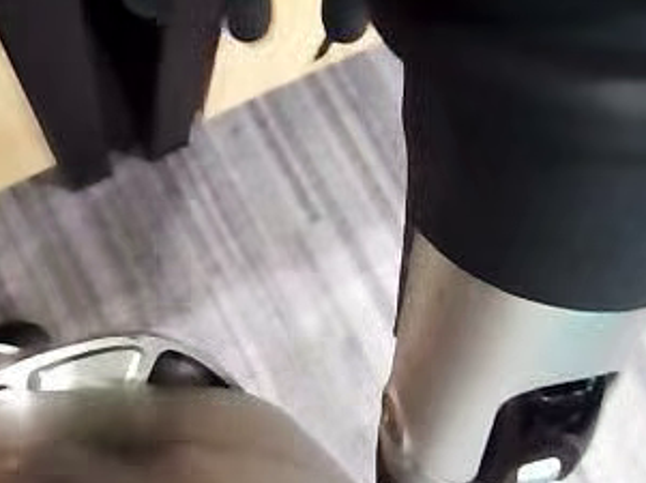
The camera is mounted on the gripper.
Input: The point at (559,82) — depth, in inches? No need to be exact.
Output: 2 in
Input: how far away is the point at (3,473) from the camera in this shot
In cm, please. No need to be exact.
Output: 13 cm
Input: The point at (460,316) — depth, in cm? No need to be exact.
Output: 7 cm
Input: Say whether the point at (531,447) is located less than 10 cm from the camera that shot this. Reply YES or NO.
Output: YES
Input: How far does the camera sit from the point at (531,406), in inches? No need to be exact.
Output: 3 in
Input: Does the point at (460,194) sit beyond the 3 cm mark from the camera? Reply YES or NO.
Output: YES
